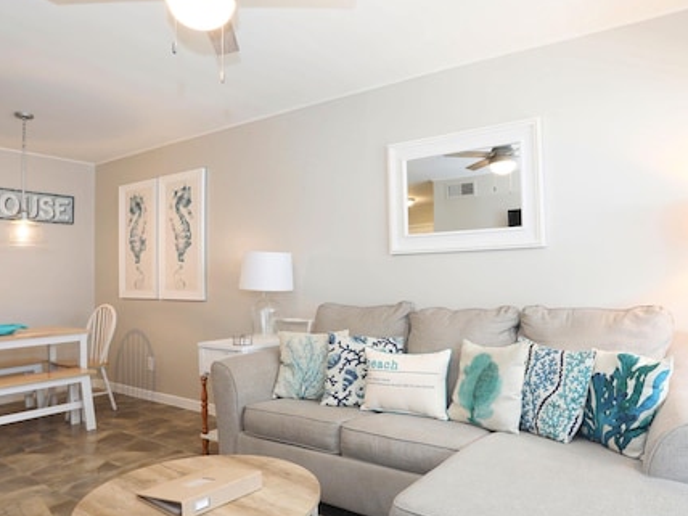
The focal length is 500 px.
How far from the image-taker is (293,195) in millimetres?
3754

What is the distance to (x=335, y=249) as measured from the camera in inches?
139

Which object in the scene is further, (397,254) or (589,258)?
(397,254)

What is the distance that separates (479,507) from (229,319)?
3.08 m

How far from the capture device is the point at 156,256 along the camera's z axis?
474cm

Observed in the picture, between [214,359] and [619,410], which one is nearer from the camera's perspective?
[619,410]

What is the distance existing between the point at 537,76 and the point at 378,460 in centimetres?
218

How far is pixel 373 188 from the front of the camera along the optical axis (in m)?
3.33

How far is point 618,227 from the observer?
2468 mm

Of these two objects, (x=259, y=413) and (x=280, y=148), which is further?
(x=280, y=148)

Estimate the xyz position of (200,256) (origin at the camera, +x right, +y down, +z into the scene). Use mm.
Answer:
(-1250, -10, 4354)

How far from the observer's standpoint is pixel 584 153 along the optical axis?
2.57 m

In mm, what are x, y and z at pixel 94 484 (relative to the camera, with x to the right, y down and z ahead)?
(-1406, 1279, 2791)

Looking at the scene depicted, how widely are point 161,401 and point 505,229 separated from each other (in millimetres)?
3504

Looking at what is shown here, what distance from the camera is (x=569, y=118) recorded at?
2621mm

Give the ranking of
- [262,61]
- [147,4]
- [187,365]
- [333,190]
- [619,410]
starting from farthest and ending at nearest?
[187,365] > [333,190] > [262,61] > [147,4] > [619,410]

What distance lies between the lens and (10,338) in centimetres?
363

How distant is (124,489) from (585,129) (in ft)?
8.67

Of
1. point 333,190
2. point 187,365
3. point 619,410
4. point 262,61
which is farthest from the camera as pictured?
point 187,365

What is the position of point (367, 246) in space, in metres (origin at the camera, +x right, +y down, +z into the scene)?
(0.16, -0.07, 3.36)

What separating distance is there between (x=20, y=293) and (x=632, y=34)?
211 inches

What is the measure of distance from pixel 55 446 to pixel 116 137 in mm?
2591

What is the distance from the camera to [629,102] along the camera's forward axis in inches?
97.1
